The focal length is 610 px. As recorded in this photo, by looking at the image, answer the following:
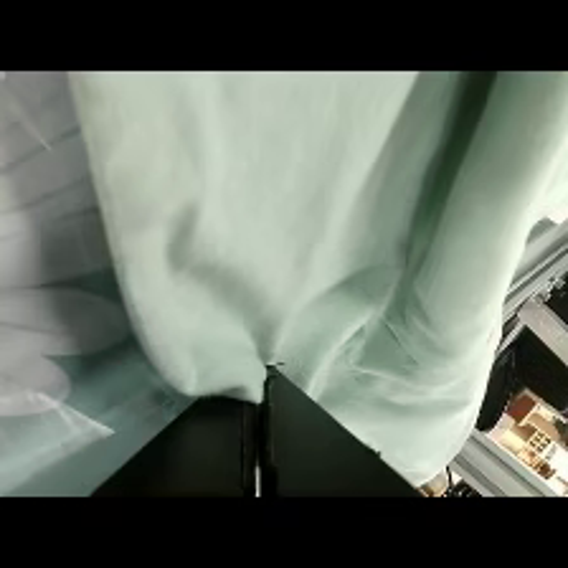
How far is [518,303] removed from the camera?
47.2 centimetres
